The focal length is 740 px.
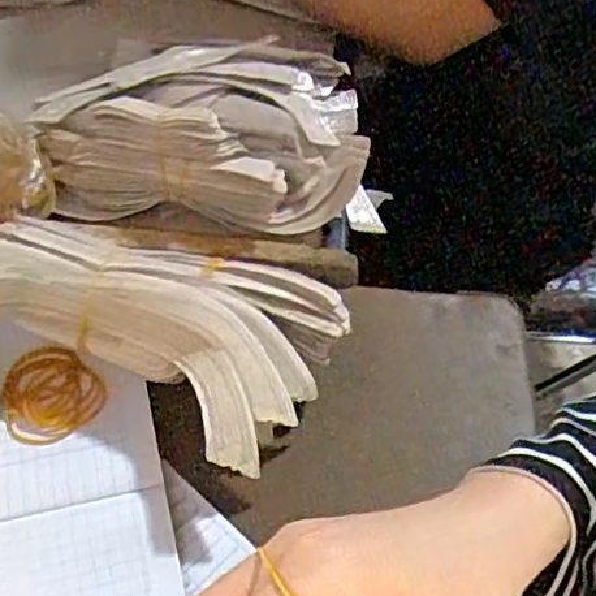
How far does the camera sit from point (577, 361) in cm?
96.6

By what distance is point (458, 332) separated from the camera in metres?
0.482

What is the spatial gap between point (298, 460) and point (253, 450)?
5.9cm

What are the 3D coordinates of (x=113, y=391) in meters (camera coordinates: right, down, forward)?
(-0.110, 0.056, 0.435)

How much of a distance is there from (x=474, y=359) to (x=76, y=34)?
486 millimetres

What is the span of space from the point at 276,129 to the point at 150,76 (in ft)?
0.345

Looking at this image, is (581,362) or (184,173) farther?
(581,362)

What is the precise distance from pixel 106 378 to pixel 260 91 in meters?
0.251

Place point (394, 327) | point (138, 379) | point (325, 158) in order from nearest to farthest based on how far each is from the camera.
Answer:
point (138, 379) → point (394, 327) → point (325, 158)

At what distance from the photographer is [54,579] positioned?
365 mm

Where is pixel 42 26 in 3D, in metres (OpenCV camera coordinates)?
(-0.240, -0.253, 0.691)

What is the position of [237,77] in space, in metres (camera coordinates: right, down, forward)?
(-0.046, -0.164, 0.557)

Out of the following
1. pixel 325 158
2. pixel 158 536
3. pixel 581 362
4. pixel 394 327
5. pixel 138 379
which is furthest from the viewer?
pixel 581 362

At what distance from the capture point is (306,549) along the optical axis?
0.245 metres

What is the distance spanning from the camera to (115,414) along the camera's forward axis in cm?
42.5

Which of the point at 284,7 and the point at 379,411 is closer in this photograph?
the point at 379,411

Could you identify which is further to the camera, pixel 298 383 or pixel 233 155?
pixel 233 155

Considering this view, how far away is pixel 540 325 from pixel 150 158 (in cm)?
64.0

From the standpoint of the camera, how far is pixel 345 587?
23.5cm

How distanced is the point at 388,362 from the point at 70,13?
1.542 ft

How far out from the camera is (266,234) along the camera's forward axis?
508 mm

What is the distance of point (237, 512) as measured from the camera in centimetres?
39.9

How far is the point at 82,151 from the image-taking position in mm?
513
